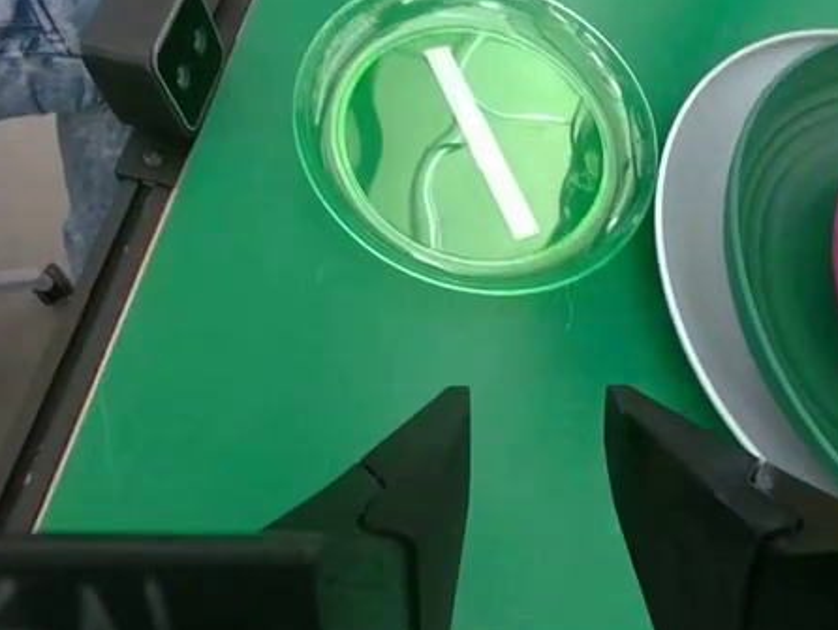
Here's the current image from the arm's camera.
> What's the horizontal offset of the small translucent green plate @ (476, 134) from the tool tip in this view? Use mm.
left: 12 mm
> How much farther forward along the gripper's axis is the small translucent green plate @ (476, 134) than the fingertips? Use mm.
190 mm
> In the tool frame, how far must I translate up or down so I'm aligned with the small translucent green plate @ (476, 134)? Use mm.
up: 30 mm
